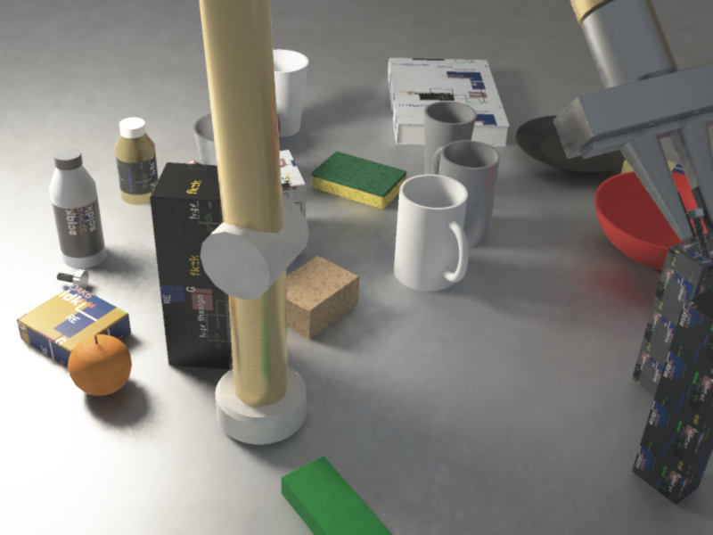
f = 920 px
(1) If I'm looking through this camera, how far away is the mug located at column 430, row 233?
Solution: 1.015 m.
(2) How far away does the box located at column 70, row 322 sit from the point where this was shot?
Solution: 0.950 m.
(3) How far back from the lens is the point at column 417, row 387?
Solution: 0.930 m.
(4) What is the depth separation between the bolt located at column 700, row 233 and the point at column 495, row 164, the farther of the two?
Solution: 0.480 m.
